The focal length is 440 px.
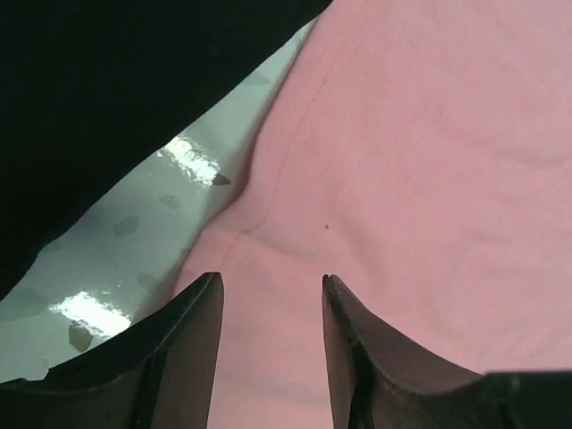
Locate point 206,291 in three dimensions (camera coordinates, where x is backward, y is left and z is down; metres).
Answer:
(-0.121, 0.022, 0.021)

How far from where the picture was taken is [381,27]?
216mm

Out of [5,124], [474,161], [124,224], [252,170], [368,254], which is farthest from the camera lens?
[474,161]

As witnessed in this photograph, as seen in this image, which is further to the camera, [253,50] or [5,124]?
[253,50]

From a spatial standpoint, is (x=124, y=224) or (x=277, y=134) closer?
(x=124, y=224)

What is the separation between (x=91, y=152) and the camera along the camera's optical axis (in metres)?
0.121

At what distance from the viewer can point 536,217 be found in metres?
0.333

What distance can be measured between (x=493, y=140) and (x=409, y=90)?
87 millimetres

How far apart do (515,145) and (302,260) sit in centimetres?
18.4

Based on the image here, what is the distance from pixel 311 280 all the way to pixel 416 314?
9.3cm

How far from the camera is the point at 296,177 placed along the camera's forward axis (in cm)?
20.8

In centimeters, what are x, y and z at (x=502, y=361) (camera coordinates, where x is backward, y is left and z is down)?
(-35.1, -17.6, 12.0)

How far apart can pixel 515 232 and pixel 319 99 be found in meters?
0.206

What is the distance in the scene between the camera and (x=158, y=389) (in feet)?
0.242

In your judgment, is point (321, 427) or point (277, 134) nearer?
point (277, 134)

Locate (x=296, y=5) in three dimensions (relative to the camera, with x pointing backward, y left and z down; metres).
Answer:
(-0.146, -0.003, -0.071)

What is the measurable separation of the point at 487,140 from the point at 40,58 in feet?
0.845

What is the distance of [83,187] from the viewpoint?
12.2 cm

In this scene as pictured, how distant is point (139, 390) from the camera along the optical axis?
6.6 centimetres

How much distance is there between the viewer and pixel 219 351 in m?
0.206

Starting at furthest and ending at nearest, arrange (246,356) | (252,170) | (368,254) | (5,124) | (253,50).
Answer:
(368,254) → (246,356) → (252,170) → (253,50) → (5,124)

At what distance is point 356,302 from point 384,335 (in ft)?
0.067

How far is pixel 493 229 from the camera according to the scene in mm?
304
